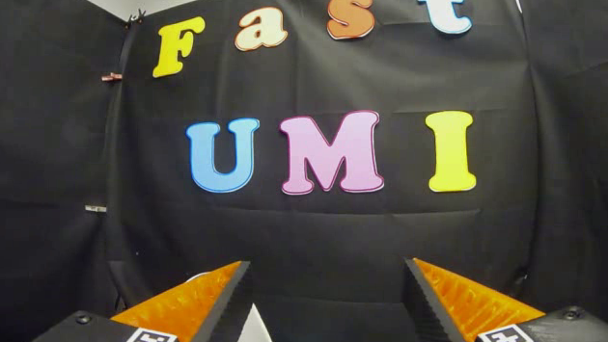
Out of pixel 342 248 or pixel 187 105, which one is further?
pixel 187 105

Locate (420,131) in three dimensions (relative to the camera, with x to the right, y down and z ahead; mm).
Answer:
(369, -140, 949)

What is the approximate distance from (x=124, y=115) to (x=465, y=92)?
153.0 centimetres

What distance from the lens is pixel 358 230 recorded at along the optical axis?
0.979 metres

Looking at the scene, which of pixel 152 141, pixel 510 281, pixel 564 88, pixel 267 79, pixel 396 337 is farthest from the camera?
pixel 152 141

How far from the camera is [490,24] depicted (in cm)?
90.6

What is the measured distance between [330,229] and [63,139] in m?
1.287

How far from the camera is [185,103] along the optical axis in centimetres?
126.6

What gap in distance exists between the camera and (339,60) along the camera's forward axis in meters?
1.070

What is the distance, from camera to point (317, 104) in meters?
1.068

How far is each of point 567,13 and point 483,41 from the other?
356mm

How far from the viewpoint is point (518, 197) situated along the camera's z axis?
0.831 meters

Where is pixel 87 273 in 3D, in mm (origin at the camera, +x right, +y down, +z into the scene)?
(-1066, 606, 1205)

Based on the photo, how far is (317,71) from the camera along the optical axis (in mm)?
1089

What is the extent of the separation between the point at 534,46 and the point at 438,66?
0.396 metres

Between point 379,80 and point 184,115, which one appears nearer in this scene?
point 379,80

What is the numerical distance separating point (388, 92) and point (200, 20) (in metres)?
1.031

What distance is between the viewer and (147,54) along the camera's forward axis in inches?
55.81

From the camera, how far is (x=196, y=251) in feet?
3.850

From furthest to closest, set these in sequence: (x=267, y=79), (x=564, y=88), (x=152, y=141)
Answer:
(x=152, y=141) > (x=267, y=79) > (x=564, y=88)

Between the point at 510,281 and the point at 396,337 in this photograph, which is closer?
the point at 510,281

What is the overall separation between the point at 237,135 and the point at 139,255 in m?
0.818

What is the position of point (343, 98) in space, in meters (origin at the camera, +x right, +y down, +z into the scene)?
(0.132, -0.282, 1.043)
